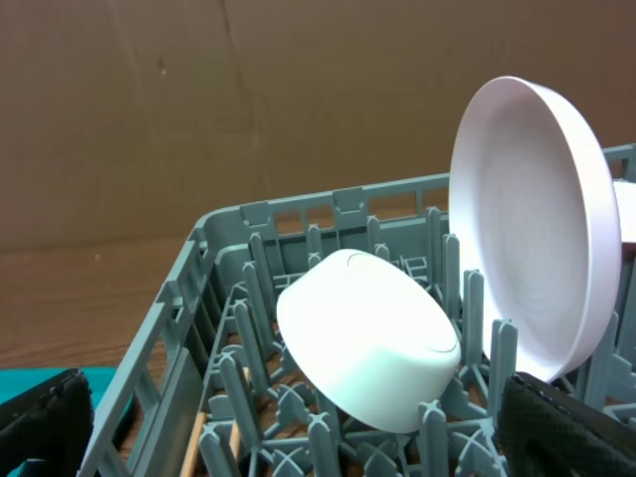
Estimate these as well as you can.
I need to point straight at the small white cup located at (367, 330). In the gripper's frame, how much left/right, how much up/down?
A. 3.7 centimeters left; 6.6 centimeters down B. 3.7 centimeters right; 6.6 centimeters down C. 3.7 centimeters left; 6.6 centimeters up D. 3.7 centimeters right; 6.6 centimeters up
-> B. 3.7 centimeters right; 6.6 centimeters down
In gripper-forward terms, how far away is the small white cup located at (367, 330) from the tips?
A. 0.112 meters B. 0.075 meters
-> A. 0.112 meters
